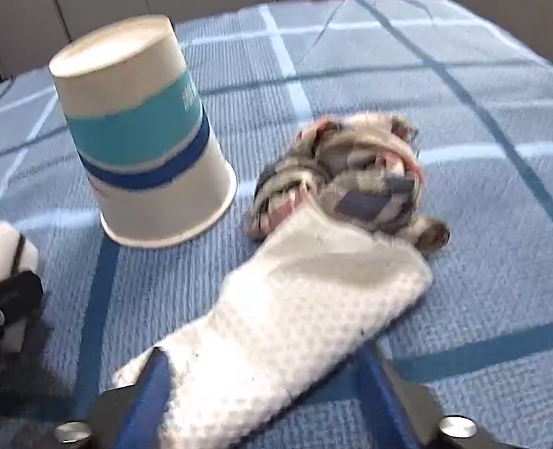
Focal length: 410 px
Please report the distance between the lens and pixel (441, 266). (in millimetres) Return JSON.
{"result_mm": 148}
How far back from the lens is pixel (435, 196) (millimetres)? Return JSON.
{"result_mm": 173}
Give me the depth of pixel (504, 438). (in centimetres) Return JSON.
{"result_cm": 9.8}
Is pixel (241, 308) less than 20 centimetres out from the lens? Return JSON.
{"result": true}
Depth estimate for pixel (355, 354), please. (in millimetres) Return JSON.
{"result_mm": 126}
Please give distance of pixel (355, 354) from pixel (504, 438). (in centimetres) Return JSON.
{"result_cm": 5.7}
